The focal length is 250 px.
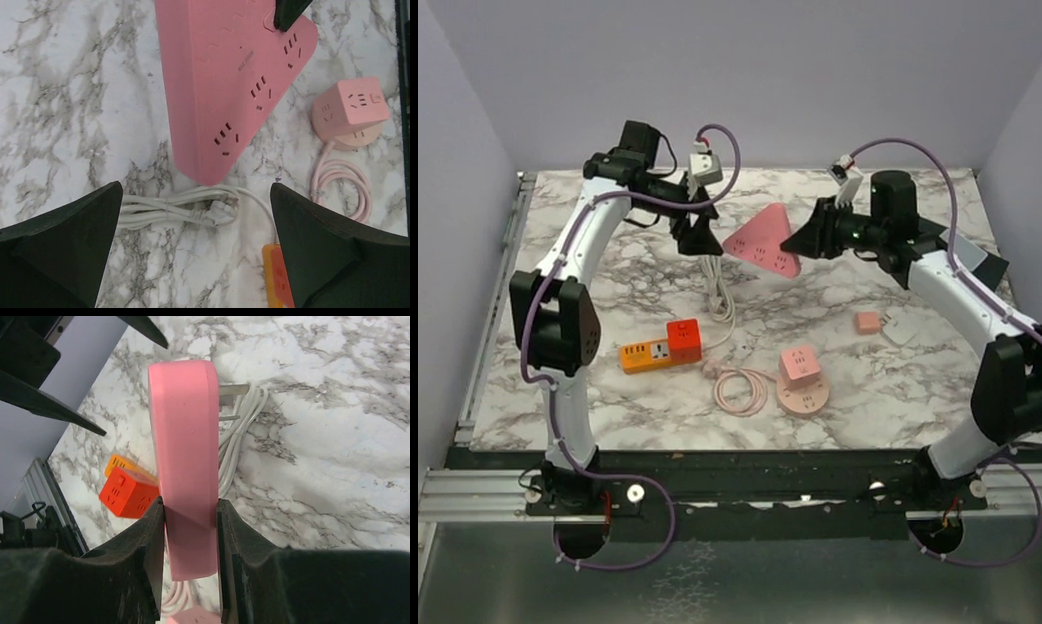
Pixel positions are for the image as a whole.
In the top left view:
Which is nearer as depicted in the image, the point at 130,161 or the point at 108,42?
the point at 130,161

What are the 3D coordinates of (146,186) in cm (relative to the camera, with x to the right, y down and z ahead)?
(-8.4, 4.0, 34.2)

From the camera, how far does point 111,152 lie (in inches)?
13.60

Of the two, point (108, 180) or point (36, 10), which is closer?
point (108, 180)

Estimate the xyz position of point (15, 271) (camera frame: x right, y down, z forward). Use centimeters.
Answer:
(-5.2, 3.1, 6.7)

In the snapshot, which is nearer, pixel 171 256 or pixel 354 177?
pixel 171 256

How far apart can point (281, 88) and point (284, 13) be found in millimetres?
52

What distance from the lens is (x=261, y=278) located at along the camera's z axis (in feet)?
1.10

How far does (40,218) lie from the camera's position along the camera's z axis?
0.305 ft

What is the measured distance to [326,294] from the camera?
8.1cm

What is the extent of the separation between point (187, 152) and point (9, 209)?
0.953 feet

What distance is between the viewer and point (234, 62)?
5.83 inches

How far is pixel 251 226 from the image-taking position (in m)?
0.35

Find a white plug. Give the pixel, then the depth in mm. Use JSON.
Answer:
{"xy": [225, 209], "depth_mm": 301}

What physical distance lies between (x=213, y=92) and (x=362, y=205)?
33.7 centimetres

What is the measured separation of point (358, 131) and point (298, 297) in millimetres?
318

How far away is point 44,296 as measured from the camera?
0.261 feet

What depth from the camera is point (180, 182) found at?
34.9cm
